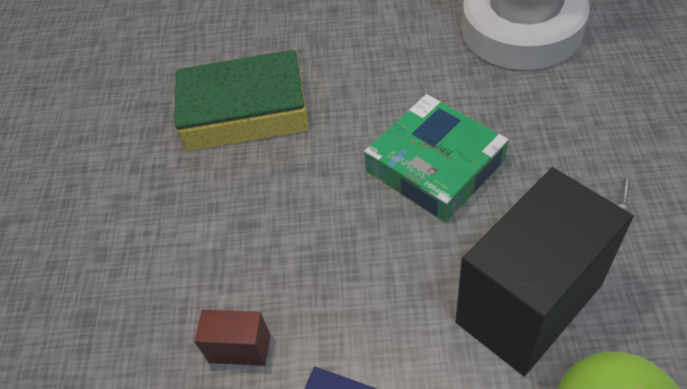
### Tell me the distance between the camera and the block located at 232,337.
That's 419 millimetres.

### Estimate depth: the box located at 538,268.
Estimated at 371 millimetres.

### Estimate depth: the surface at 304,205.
Roughly 520 millimetres.

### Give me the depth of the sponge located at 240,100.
548 millimetres or so.

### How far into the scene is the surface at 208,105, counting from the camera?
Somewhere near 548 millimetres.

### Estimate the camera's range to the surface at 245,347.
Depth: 420 millimetres.

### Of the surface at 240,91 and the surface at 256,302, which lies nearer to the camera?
It looks like the surface at 256,302 is nearer.

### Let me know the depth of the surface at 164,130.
Looks like 583 millimetres.

